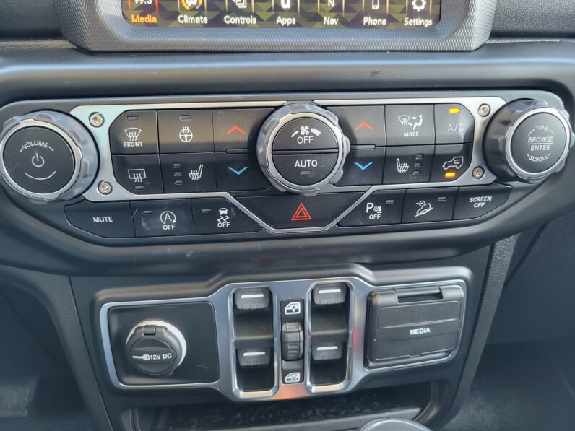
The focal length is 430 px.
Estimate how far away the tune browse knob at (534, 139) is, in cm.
24.9
